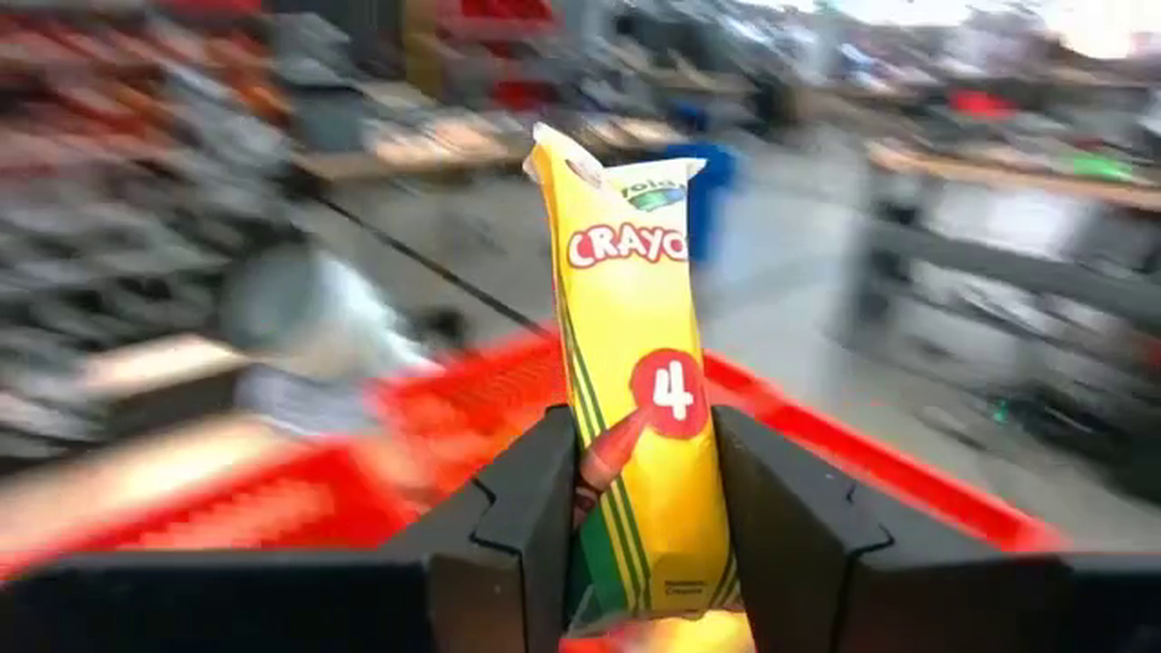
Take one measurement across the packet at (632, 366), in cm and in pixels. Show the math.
True span ≈ 8.0 cm
Opposite edges: (615, 168), (655, 618)
Apparent span = √((655 − 615)² + (618 − 168)²) = 452 px
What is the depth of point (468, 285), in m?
3.106
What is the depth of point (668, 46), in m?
4.300
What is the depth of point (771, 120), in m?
4.728
